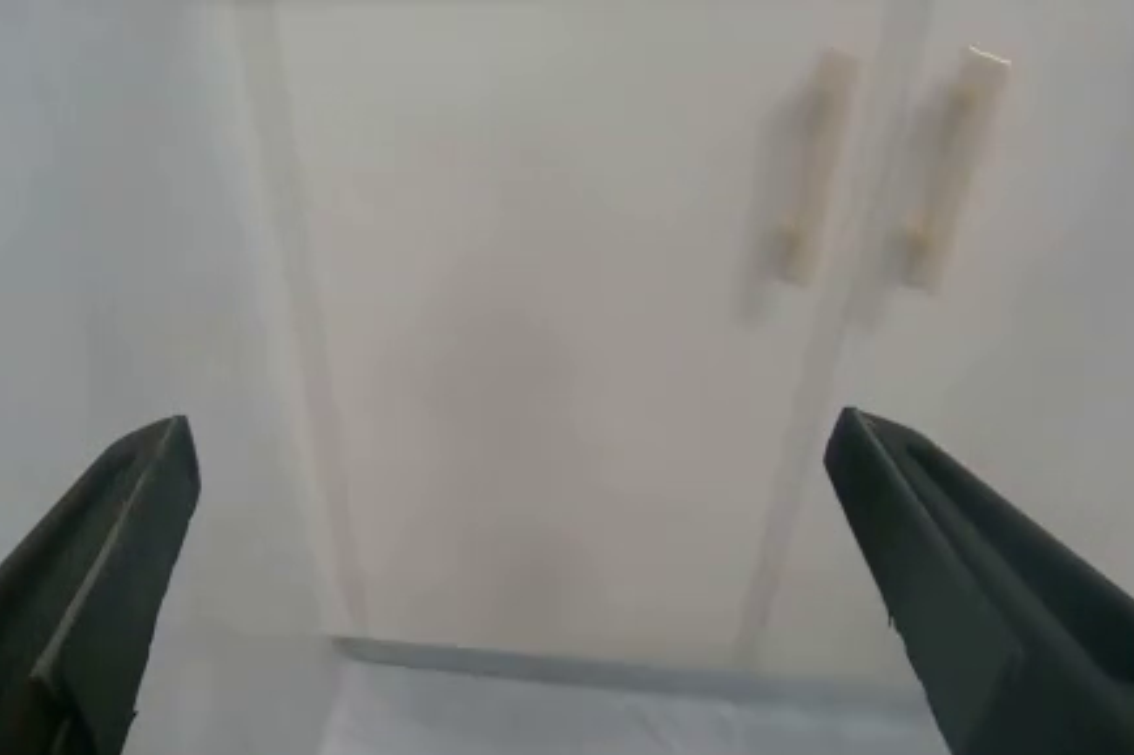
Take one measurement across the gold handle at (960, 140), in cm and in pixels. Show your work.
Real size: about 15.2 cm
Edges: (914, 282), (989, 54)
Size in the image = sqrt((989 - 914)^2 + (282 - 54)^2) = 240 px
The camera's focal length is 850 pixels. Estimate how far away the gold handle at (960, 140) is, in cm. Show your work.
Distance from the camera = focal length * real size / size in the image = 850 * 15.2 / 240 = 53.8 cm
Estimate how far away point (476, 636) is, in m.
0.939
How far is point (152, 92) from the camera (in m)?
0.508
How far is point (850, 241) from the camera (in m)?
0.604
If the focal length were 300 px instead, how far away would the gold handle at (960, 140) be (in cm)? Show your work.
Distance from the camera = focal length * real size / size in the image = 300 * 15.2 / 240 = 19.0 cm
